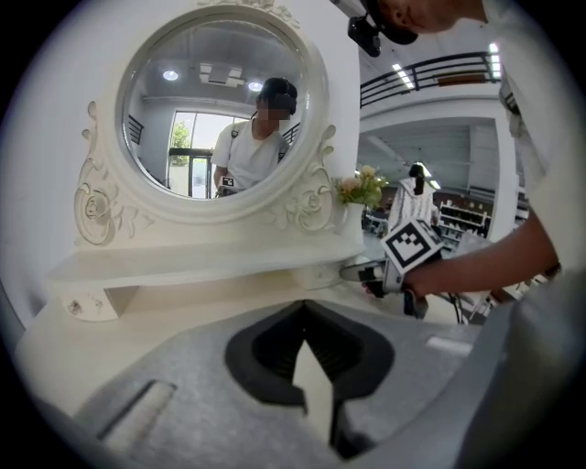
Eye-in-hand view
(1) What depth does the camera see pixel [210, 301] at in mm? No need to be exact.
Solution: 226 mm
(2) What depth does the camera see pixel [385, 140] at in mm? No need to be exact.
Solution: 2488 mm
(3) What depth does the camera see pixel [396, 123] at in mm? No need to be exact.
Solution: 1549 mm
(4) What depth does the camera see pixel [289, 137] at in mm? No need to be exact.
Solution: 303 mm
